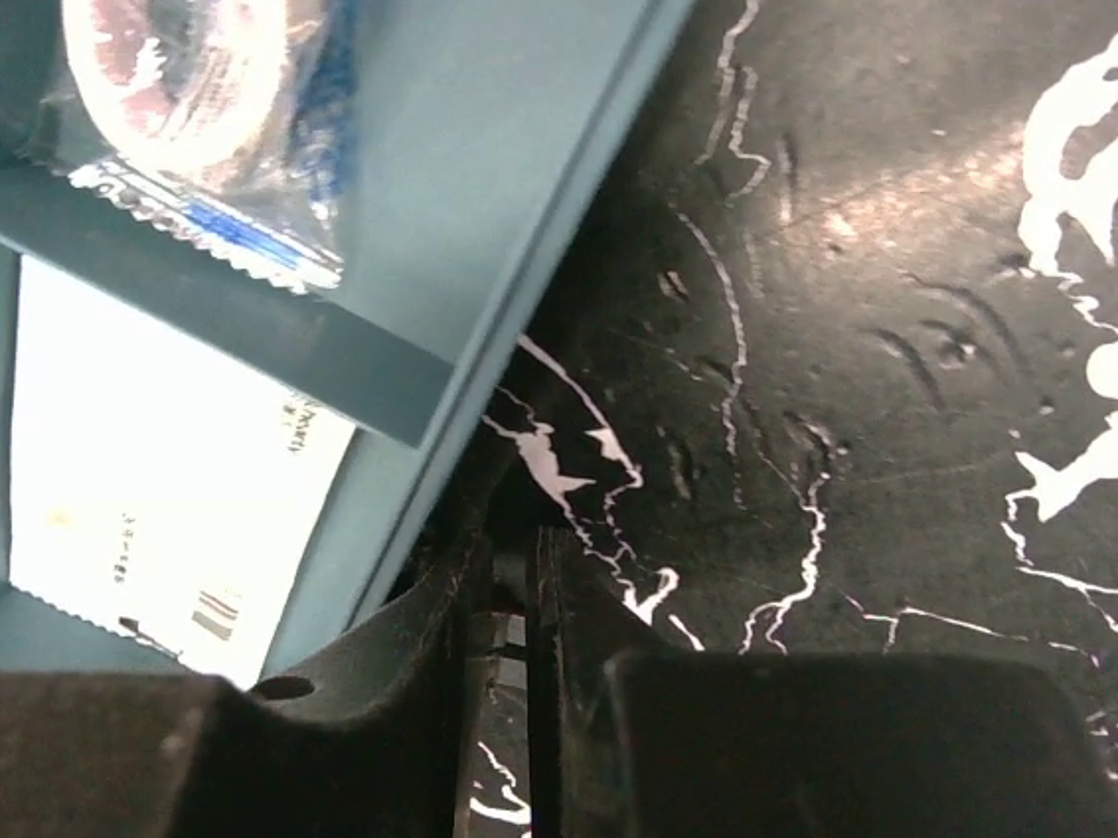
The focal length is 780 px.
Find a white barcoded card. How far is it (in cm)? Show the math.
Location: (174, 475)
Endpoints: (15, 420), (304, 548)
Size in the image = sqrt((304 - 15)^2 + (548 - 420)^2) = 316 px
Real size ≈ 6.0 cm
Distance = focal length * real size / size in the image = 780 * 6.0 / 316 = 14.8 cm
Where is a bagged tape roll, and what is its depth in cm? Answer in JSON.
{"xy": [196, 131], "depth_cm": 10.1}
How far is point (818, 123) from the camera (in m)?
0.104
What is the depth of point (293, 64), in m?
0.098
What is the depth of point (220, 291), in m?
0.114
